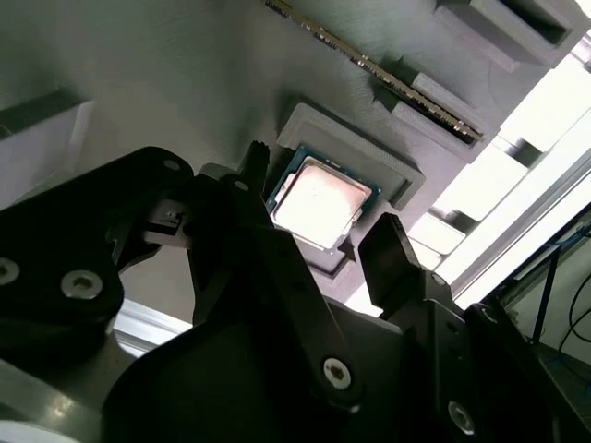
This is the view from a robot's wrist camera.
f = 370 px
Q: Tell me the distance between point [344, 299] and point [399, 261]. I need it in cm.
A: 6.8 centimeters or so.
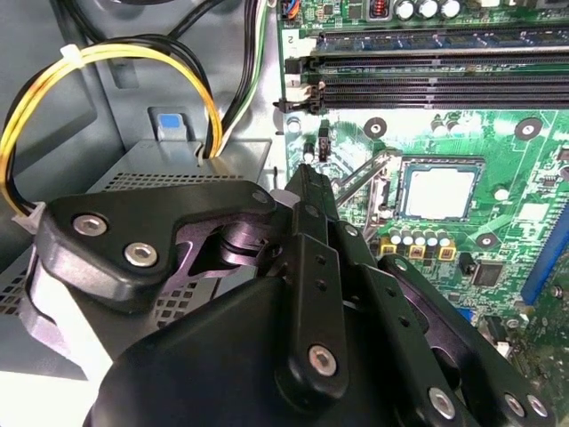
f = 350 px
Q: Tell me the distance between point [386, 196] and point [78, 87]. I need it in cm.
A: 18.3 centimeters or so.
